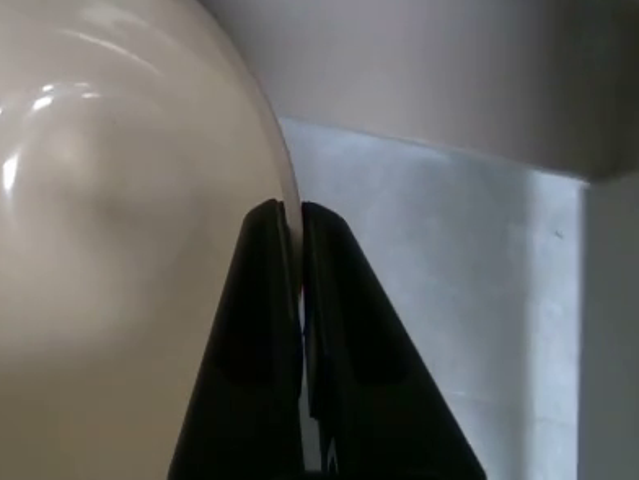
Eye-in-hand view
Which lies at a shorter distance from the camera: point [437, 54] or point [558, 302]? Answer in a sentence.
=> Looking at point [437, 54] and point [558, 302], the camera sits closer to point [437, 54].
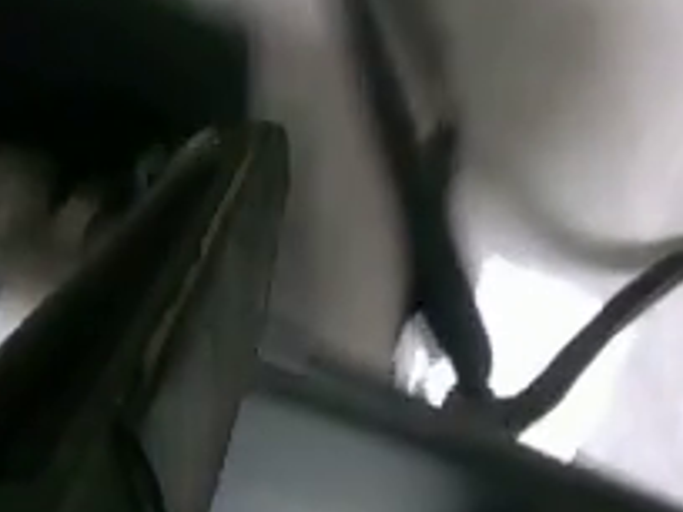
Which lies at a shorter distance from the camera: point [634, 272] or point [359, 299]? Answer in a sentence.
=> Looking at point [634, 272] and point [359, 299], the camera sits closer to point [359, 299].
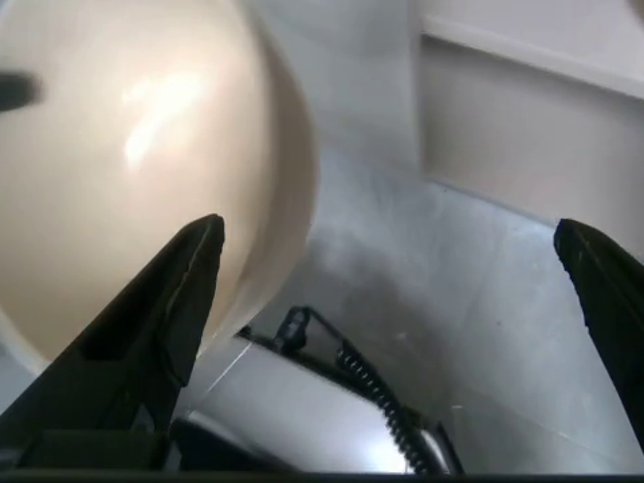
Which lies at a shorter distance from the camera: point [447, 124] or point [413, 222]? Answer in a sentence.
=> Looking at point [447, 124] and point [413, 222], the camera sits closer to point [447, 124].
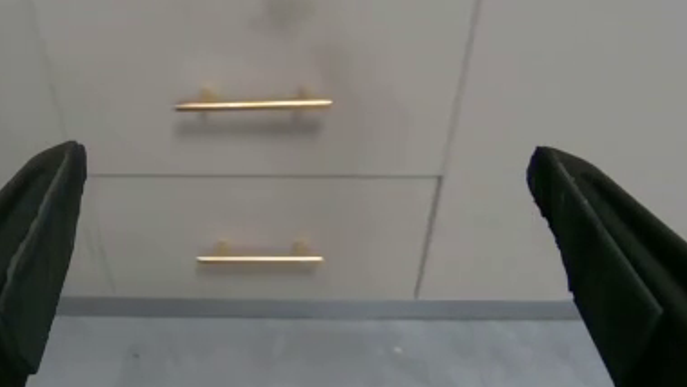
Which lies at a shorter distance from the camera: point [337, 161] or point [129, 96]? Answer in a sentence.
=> Looking at point [337, 161] and point [129, 96], the camera sits closer to point [129, 96].
